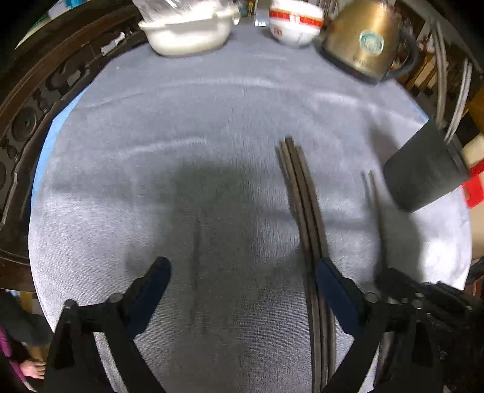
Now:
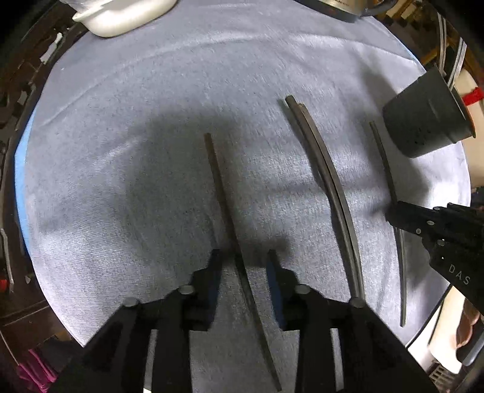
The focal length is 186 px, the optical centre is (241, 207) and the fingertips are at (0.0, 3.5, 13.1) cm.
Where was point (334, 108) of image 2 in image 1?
[335, 157]
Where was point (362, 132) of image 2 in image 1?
[359, 181]
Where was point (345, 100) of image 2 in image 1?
[347, 151]
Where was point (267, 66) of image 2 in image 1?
[283, 112]
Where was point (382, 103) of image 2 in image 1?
[384, 160]
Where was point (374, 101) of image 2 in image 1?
[377, 157]
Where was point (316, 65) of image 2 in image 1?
[326, 118]
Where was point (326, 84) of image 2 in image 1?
[332, 135]
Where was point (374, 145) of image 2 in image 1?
[369, 194]
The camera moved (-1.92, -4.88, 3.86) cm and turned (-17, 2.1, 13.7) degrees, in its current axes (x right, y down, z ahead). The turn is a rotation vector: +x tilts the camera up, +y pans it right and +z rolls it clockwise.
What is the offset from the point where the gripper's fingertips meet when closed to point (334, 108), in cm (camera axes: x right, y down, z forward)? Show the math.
In image 1: (335, 157)
Lens distortion: too large to triangulate
Depth by eye ≈ 11.1 cm
Right of the camera ≈ 6.9 cm
Down from the camera ≈ -7.3 cm
From the fingertips = (right, down, depth) - fingertips = (6.9, -7.3, 11.1) - (0.0, 3.5, 13.1) = (6.9, -10.8, -2.0) cm
Between the fingers? no
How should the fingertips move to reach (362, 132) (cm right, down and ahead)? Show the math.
In image 1: (359, 181)
Lens distortion: too large to triangulate
Depth by eye ≈ 11.1 cm
Right of the camera ≈ 9.2 cm
Down from the camera ≈ -5.7 cm
From the fingertips = (right, down, depth) - fingertips = (9.2, -5.7, 11.1) - (0.0, 3.5, 13.1) = (9.2, -9.2, -2.0) cm
Between the fingers? no
